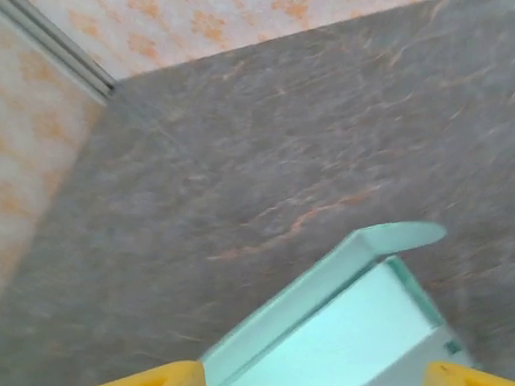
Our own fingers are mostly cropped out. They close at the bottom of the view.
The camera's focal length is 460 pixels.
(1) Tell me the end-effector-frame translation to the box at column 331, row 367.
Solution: right by 0.7 centimeters / down by 6.6 centimeters / forward by 7.0 centimeters
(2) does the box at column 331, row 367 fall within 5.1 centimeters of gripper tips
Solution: no
